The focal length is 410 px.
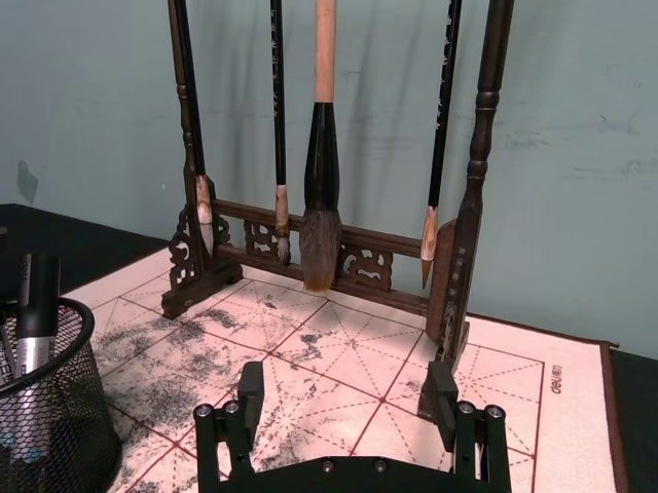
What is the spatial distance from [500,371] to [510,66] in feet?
0.781

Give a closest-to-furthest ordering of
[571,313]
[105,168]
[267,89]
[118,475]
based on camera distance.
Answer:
1. [118,475]
2. [571,313]
3. [267,89]
4. [105,168]

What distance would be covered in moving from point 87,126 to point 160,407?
458mm

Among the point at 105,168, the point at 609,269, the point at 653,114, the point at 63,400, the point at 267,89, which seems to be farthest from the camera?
the point at 105,168

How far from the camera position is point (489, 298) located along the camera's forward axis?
38.2 centimetres

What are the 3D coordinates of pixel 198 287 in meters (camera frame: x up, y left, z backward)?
(-0.040, 0.126, -0.398)

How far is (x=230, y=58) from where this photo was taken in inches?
16.75

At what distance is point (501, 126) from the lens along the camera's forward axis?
0.332 meters

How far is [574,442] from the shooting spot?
9.75 inches

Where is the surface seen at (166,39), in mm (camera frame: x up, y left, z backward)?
(236, 183, -457)

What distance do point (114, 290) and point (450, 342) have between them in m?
0.347

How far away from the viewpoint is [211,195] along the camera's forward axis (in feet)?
1.200

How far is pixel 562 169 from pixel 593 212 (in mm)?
42

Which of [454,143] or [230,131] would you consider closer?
[454,143]

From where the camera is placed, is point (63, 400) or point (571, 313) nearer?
point (63, 400)

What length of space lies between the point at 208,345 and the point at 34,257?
6.27 inches

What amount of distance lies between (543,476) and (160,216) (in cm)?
51.2

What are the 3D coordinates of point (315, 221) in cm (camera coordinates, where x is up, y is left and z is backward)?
(1.8, 0.8, -28.7)

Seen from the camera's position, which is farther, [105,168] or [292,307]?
[105,168]

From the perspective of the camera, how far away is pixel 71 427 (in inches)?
7.76

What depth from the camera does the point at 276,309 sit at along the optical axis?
39.2 centimetres

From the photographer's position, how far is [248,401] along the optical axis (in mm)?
141

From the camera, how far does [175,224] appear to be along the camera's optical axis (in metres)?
0.549
